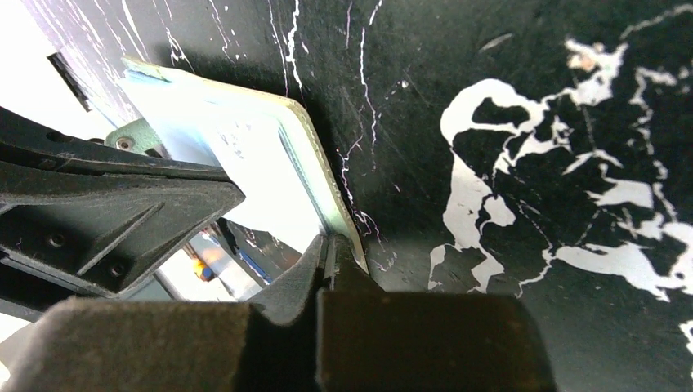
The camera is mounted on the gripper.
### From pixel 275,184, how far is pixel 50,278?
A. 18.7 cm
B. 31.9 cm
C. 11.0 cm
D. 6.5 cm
C

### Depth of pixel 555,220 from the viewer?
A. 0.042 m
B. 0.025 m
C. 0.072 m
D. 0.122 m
C

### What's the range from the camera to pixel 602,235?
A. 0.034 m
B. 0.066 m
B

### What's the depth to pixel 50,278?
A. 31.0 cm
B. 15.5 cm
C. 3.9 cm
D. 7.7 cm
B

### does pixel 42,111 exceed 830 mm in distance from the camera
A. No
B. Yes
A

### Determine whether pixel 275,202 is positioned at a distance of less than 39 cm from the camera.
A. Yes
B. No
A

